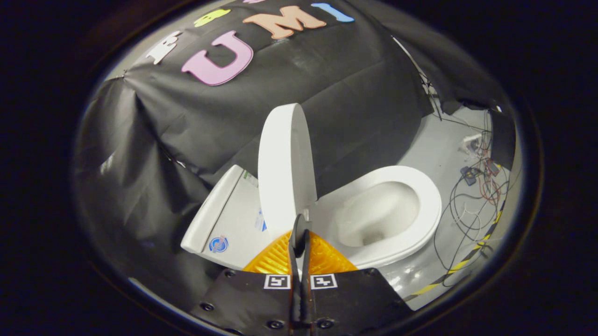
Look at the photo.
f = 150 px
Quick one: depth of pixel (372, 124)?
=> 56.2cm.
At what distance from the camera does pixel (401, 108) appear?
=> 54.6cm.
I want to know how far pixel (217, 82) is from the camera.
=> 40.0cm.
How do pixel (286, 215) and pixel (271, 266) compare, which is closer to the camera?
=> Pixel (271, 266).
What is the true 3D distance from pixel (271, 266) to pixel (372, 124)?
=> 64.7cm.
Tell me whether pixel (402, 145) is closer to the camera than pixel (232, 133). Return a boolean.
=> False
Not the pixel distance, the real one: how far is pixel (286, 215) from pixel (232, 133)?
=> 50.9cm.
